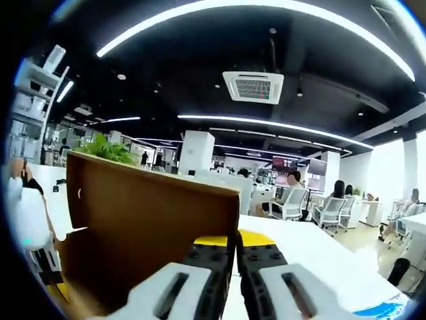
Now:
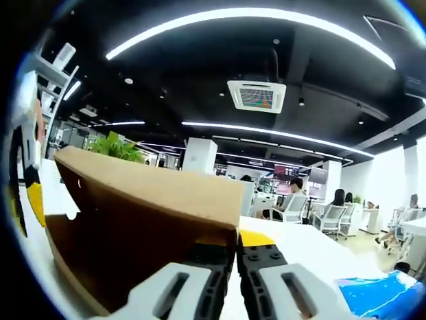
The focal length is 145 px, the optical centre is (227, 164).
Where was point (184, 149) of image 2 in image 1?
[181, 142]
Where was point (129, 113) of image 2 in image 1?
[124, 109]
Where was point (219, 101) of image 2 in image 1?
[215, 92]
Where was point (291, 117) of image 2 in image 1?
[289, 107]
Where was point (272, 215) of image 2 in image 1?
[272, 208]
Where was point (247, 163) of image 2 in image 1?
[245, 154]
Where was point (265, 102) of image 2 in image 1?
[262, 93]
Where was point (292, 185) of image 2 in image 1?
[291, 177]
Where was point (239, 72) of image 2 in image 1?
[234, 62]
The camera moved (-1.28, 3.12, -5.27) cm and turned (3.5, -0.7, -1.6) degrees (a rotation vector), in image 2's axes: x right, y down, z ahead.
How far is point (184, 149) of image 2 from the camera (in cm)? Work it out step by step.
In image 1: (181, 142)
Lens distortion: small
Corrected for the turn = (181, 142) rotated by (-3.5, 0.7, 1.6) degrees = (184, 150)
Disparity in y = 150 - 149 = 1 px, too small to triangulate
Depth by eye ≈ 499.5 cm
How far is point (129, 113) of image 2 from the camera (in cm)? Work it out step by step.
In image 1: (124, 109)
Lens distortion: too large to triangulate
Depth by eye ≈ 357.9 cm
